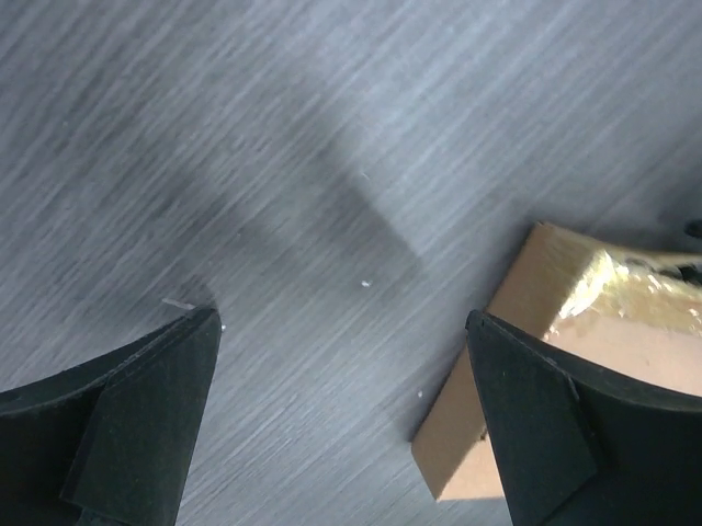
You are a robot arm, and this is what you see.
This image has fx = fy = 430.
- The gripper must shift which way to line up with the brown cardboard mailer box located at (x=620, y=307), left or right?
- right
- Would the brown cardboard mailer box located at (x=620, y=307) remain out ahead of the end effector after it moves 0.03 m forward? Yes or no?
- no
